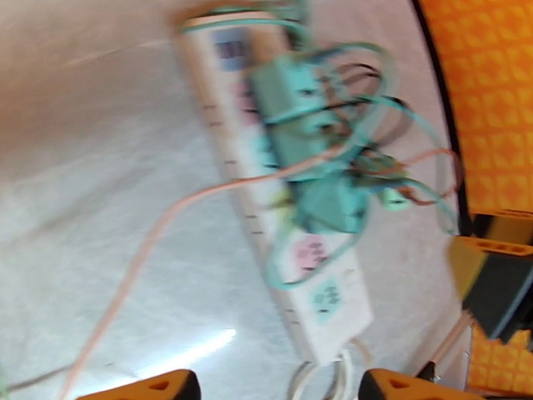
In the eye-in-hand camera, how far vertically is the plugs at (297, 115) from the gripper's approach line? Should be 50mm up.
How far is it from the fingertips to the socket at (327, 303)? The gap is 183mm.
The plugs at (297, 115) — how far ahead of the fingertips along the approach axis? About 144mm along the axis.
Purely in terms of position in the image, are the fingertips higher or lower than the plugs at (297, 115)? In the image, the fingertips appear lower than the plugs at (297, 115).
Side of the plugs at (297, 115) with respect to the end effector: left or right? Right!
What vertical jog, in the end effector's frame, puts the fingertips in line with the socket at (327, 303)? It's 102mm down in the gripper's frame.
